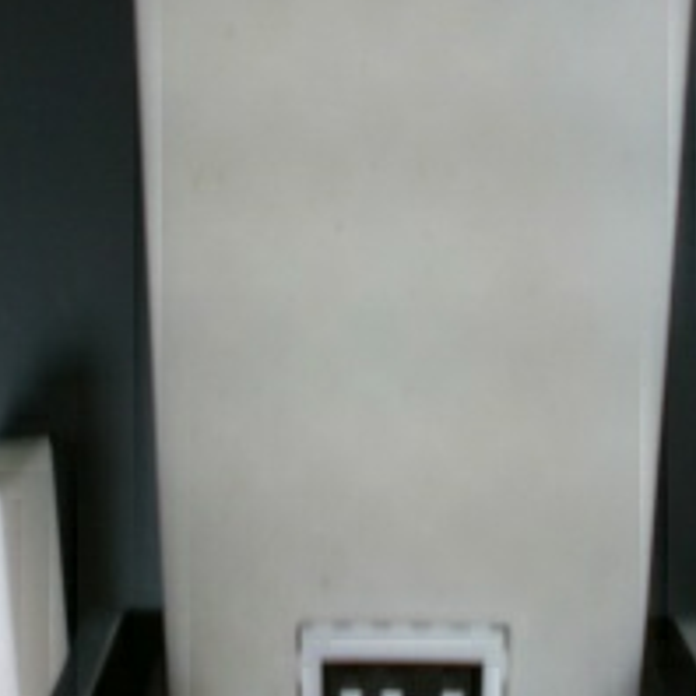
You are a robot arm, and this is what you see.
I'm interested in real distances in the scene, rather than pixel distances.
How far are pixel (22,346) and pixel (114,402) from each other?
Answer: 1.2 inches
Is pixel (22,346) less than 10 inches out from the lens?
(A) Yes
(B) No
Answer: A
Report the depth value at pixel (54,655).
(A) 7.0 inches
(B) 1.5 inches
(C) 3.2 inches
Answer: A
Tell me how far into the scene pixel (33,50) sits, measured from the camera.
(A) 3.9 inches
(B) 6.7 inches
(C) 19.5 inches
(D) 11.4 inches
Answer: B
